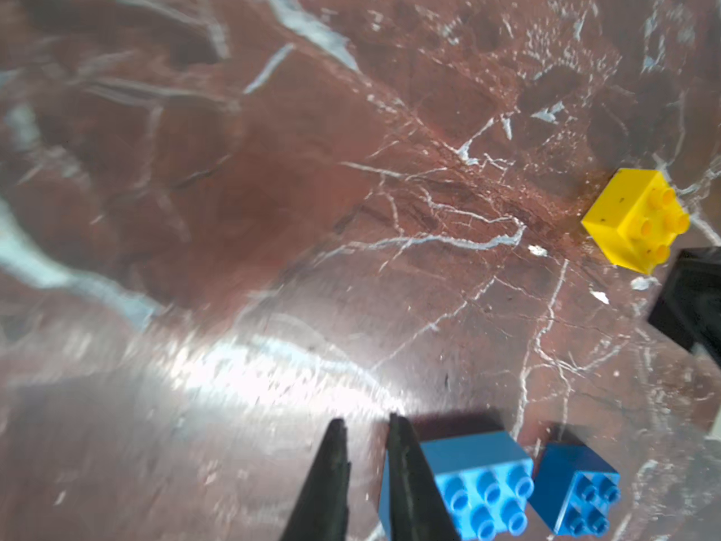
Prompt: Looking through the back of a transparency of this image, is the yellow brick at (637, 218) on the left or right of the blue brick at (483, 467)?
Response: left

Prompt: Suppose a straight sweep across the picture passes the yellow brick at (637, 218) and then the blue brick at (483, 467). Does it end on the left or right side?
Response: left

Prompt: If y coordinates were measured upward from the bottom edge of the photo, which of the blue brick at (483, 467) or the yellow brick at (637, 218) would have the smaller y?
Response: the blue brick

